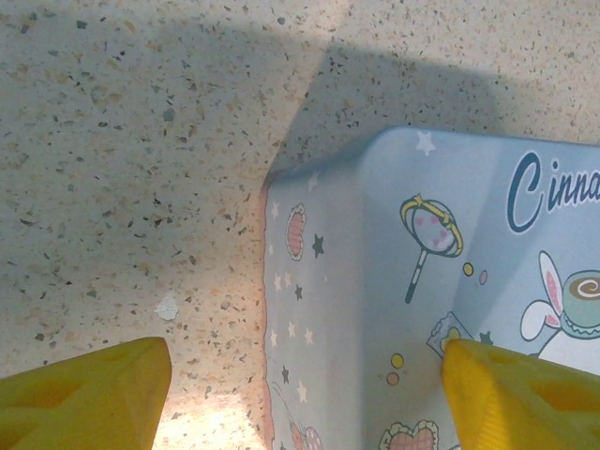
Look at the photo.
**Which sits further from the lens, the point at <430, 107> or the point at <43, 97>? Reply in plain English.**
Between the point at <43, 97> and the point at <430, 107>, the more distant from the lens is the point at <430, 107>.

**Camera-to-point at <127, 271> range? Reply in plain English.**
The point at <127, 271> sits 5.1 in from the camera.

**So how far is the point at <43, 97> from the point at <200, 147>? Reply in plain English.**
The Euclidean distance from the point at <43, 97> to the point at <200, 147> measures 2.0 in.

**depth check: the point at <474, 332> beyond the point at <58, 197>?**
No

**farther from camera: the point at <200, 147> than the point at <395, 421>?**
Yes

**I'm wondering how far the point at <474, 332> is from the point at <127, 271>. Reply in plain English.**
The point at <127, 271> and the point at <474, 332> sit about 4.5 in from each other.

